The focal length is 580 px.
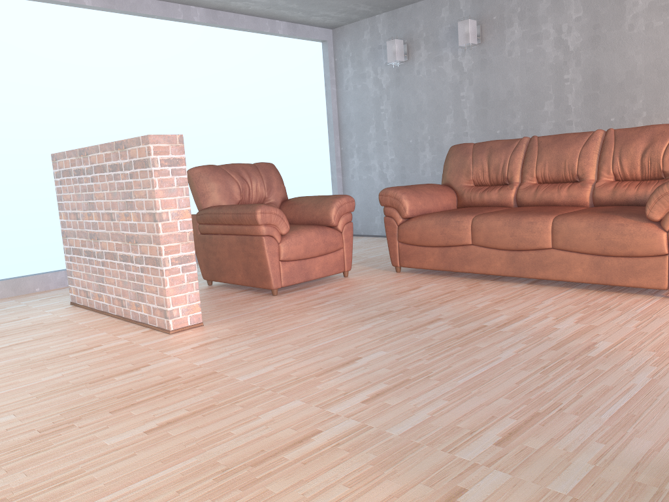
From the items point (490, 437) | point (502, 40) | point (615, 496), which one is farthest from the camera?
point (502, 40)

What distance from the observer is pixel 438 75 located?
5.94m

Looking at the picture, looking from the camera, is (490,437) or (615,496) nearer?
(615,496)

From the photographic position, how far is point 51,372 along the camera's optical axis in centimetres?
260

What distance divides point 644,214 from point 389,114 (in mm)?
3617

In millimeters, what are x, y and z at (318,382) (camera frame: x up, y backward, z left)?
(-509, -2253, 62)

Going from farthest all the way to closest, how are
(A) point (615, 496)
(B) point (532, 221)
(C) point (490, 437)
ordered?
(B) point (532, 221), (C) point (490, 437), (A) point (615, 496)

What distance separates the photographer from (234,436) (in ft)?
6.00

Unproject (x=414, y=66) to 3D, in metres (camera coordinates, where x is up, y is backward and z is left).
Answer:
(1.95, -6.13, -0.85)

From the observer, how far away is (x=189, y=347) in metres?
2.84

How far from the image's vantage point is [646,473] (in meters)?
1.46

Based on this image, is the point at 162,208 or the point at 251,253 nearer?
the point at 162,208

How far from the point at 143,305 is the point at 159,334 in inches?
10.8

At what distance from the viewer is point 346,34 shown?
674 centimetres

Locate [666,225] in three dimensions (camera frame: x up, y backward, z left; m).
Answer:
(0.13, -3.06, -1.75)

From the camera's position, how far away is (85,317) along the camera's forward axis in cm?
365

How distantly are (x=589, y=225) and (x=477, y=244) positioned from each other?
76 cm

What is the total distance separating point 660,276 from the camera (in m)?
3.12

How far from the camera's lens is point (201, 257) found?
4378 millimetres

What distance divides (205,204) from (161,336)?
4.72ft

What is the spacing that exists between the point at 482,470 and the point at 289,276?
8.43 ft

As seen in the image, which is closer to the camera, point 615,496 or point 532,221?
point 615,496

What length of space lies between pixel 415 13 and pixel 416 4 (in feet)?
0.27
